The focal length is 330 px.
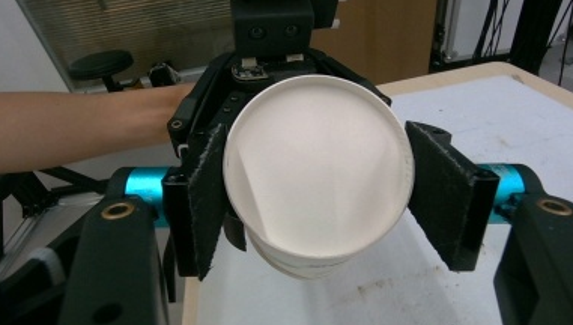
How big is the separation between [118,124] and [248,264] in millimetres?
177

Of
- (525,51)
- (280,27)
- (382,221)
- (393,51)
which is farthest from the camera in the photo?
(393,51)

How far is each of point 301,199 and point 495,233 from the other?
0.28 m

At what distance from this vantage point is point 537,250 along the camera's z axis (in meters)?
0.06

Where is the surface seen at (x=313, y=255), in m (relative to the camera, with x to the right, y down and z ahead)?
(0.008, 0.026, 0.091)

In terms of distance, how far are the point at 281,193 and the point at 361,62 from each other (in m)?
1.90

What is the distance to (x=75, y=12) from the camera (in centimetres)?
204.3

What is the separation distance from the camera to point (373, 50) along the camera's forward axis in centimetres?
182.3

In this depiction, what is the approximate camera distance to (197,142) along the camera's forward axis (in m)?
0.09

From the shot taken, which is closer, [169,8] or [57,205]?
[57,205]

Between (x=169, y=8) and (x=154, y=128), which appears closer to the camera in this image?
(x=154, y=128)

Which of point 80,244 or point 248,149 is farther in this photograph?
point 248,149

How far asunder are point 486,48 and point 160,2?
189.7 centimetres

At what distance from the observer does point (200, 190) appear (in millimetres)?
80

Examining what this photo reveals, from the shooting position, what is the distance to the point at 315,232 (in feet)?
0.31

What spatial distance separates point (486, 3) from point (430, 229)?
85.64 inches

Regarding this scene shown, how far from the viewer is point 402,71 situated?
1.93 meters

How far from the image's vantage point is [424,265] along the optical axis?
0.925 feet

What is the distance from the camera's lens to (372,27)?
1.75 metres

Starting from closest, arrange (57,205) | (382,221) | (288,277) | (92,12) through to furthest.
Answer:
(382,221), (288,277), (57,205), (92,12)

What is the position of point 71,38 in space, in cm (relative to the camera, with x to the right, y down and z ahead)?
(-139.3, -80.4, 212.1)

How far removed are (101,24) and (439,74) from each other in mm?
2221

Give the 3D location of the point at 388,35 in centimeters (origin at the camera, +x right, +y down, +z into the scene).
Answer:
(56.3, -69.9, 179.2)
